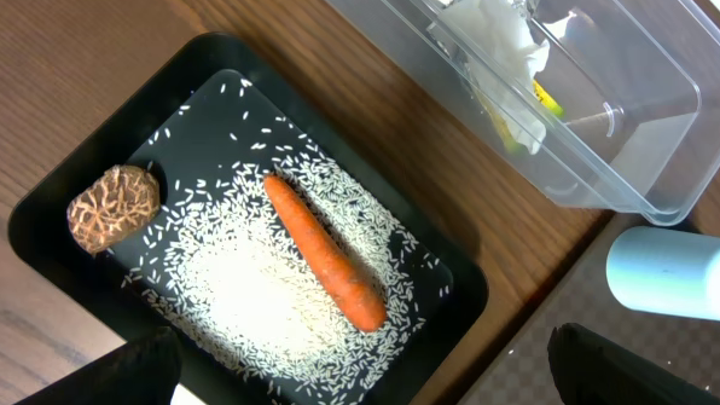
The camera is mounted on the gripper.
Give the range difference of the spot at (708, 376) relative to the spot at (520, 139). [mm] Return JSON.
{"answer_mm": 84}
The spot at (657, 298) — depth in mm? Return JSON.
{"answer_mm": 307}
What's the camera depth reading for the spot at (288, 401) in mm? Return JSON.
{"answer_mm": 294}
Depth reading at the spot at (718, 305) in mm? Return JSON.
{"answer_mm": 268}
Length of the straight line joining the spot at (657, 298) and the spot at (708, 376) in mm? Return JSON.
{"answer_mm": 142}
